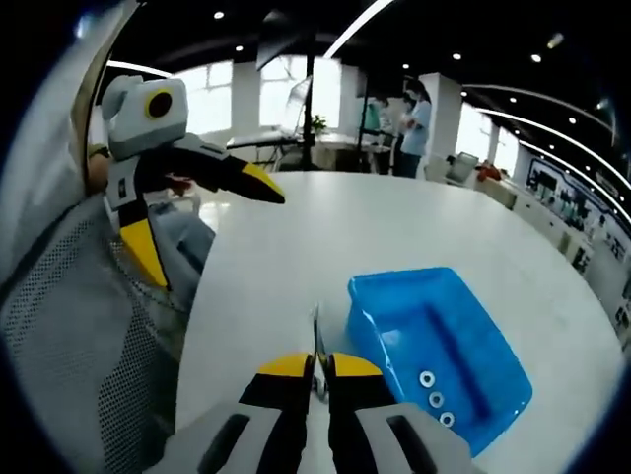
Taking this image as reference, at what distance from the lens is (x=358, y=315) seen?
15.8 centimetres

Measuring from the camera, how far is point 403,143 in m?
1.627

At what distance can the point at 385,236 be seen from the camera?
1.120 ft

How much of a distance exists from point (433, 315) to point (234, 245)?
279 millimetres

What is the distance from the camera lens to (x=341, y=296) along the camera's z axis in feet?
0.739

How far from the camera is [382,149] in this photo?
1.818 meters

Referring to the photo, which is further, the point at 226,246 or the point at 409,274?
the point at 226,246

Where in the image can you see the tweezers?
(315, 341)

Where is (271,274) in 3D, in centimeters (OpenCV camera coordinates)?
(-5.6, 2.7, 24.8)

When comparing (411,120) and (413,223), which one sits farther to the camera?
(411,120)

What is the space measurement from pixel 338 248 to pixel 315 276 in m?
0.070

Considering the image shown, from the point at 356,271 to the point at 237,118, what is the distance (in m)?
4.066

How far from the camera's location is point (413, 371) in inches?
5.79

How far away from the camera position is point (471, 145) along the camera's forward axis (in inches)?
129.16

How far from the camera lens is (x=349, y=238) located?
327mm

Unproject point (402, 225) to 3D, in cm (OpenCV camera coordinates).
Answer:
(16.5, -5.1, 38.0)

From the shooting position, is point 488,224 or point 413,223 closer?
point 413,223
